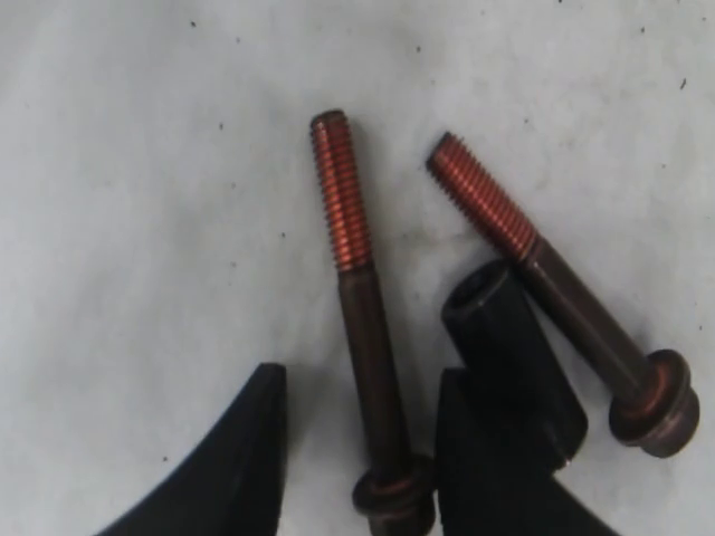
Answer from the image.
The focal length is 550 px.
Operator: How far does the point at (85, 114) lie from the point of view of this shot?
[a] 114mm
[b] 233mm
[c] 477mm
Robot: [a]
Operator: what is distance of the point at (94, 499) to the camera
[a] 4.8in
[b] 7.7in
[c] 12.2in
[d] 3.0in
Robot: [a]
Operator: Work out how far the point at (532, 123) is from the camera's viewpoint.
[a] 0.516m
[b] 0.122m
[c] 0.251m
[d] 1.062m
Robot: [b]
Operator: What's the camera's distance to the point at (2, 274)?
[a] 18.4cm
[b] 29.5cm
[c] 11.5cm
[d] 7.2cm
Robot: [c]
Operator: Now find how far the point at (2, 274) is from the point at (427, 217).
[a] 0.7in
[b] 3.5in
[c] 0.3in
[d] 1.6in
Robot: [b]
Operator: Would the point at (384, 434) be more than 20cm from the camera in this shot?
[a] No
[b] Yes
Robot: [a]
